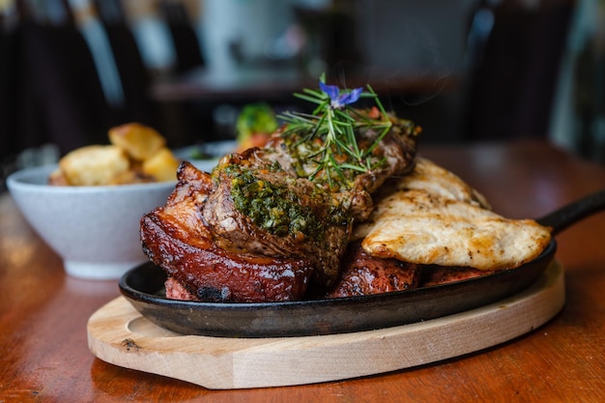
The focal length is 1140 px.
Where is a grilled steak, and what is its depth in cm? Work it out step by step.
Position in the image: (267, 218)
Opposite edges: (155, 263), (414, 160)
Span in the image = sqrt((414 - 155)^2 + (263 - 160)^2) = 279 px
Real span ≈ 14.4 cm
Distance = focal length * real span / span in the image = 1140 * 14.4 / 279 = 58.8 cm
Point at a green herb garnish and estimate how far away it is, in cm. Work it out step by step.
Position in the image: (338, 131)
Opposite edges: (309, 89), (364, 171)
Span in the image = sqrt((364 - 309)^2 + (171 - 89)^2) = 99 px
Real span ≈ 5.6 cm
Distance = focal length * real span / span in the image = 1140 * 5.6 / 99 = 64.5 cm
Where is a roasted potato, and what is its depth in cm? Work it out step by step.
Position in the image: (94, 165)
Opposite edges: (61, 170), (129, 159)
Span in the image = sqrt((129 - 61)^2 + (170 - 159)^2) = 69 px
Real span ≈ 5.0 cm
Distance = focal length * real span / span in the image = 1140 * 5.0 / 69 = 82.6 cm
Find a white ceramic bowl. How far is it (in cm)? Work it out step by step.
Position in the image: (88, 219)
Opposite edges: (11, 194), (138, 235)
Span in the image = sqrt((138 - 11)^2 + (235 - 194)^2) = 133 px
Real span ≈ 9.3 cm
Distance = focal length * real span / span in the image = 1140 * 9.3 / 133 = 79.7 cm
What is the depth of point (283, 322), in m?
0.574
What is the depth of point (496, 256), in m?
0.611
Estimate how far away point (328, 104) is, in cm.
65.1
